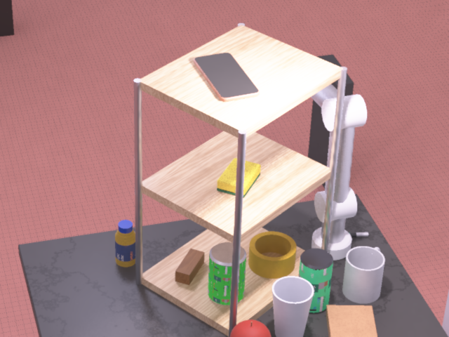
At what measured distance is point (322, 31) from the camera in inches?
193.54

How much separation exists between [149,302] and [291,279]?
30.5 cm

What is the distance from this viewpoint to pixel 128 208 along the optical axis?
389.5cm

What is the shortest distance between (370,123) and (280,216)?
5.578 ft

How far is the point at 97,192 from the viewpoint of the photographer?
3.958 m

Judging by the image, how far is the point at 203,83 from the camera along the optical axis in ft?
7.367

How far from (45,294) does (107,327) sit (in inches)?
6.48

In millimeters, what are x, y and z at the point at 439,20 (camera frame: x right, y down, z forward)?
(889, -614, 5031)

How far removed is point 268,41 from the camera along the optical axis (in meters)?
2.385

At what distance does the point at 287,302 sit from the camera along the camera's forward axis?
231.9 cm

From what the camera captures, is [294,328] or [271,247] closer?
[294,328]

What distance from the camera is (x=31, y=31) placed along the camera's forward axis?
4834 millimetres

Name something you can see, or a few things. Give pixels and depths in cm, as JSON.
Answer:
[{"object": "block", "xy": [189, 267], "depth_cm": 250.1}, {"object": "bottle", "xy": [125, 244], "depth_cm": 253.0}]

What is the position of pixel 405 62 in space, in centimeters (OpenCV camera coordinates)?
(70.3, -41.4, 473.2)

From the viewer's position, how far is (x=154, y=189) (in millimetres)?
2368

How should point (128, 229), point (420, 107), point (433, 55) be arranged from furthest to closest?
point (433, 55)
point (420, 107)
point (128, 229)

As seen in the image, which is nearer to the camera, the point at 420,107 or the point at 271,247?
the point at 271,247

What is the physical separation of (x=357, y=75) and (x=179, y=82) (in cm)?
246.8
